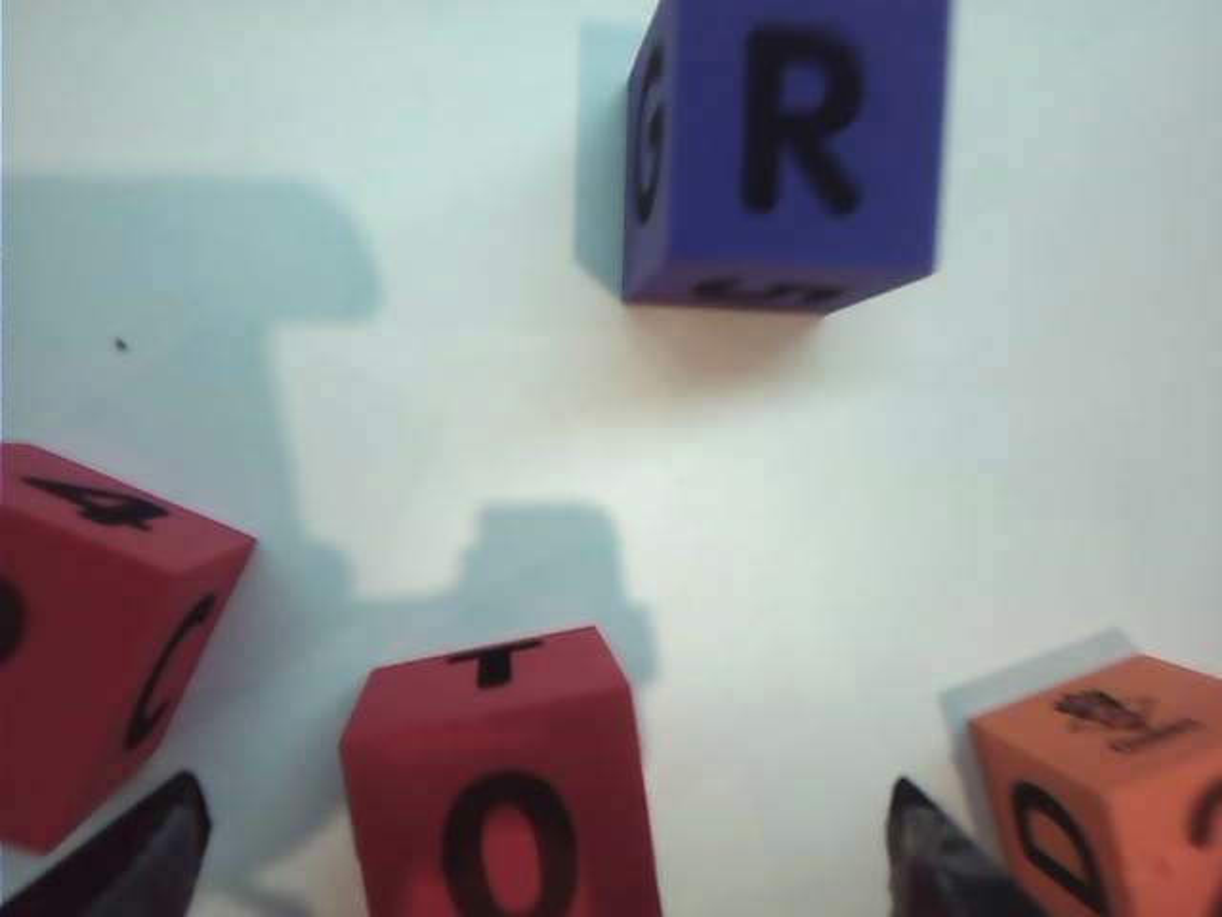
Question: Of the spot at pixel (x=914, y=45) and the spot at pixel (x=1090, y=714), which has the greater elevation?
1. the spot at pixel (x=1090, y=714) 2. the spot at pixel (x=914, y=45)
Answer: 2

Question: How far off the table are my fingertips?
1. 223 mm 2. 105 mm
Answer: 2

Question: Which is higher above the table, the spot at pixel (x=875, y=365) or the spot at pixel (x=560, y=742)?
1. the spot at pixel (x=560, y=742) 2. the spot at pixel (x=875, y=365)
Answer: 1

